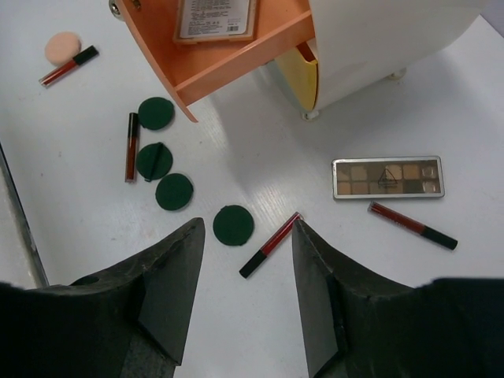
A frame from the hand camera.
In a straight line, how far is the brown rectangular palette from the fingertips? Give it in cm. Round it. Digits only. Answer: 28
